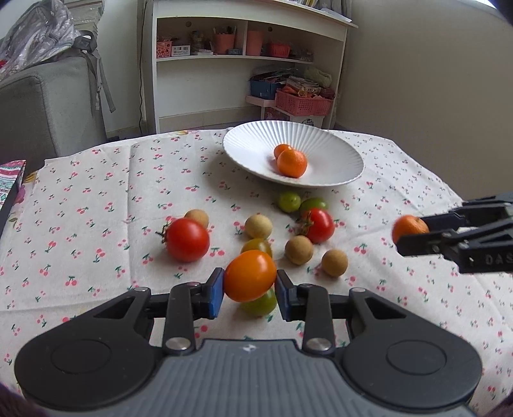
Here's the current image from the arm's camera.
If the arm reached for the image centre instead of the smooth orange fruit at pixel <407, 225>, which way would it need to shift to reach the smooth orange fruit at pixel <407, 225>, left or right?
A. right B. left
A. right
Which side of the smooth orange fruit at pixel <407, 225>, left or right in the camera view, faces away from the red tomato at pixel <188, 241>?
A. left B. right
B. right
